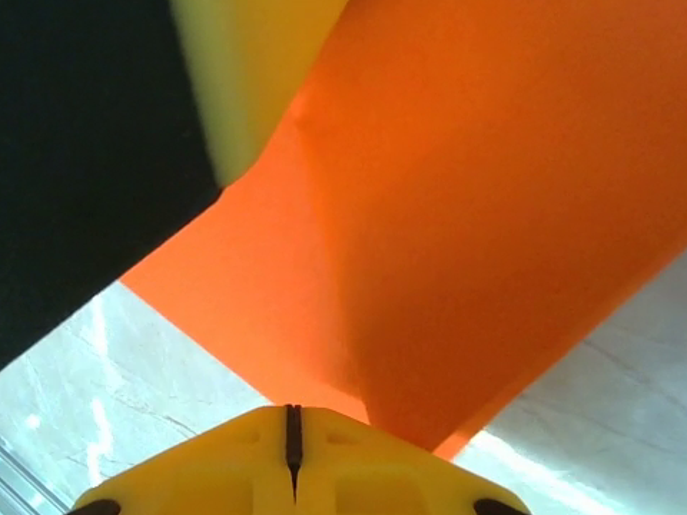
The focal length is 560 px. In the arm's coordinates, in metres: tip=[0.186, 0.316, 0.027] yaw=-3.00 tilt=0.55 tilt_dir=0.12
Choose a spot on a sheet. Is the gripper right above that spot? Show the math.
Sheet: pixel (523, 168)
Going straight down, the gripper lands at: (344, 376)
Gap right in the image ≈ 0.025 m
Gap up in the image ≈ 0.047 m
Image right, in the arm's axes = (cos(yaw), sin(yaw)) = (cos(-3.00), sin(-3.00)) = (-0.990, -0.141)
Image up, in the arm's axes = (-sin(yaw), cos(yaw)) = (0.141, -0.990)
Move = gap right · image right + gap up · image up = 0.025 · (-0.990, -0.141) + 0.047 · (0.141, -0.990) = (-0.018, -0.050) m
Target = tip + move = (0.186, 0.316) + (-0.018, -0.050) = (0.168, 0.266) m
Distance to move = √((-0.018)² + (-0.050)²) = 0.053 m
Lined up (within 0.02 m)? 0.053 ≥ 0.02, so no
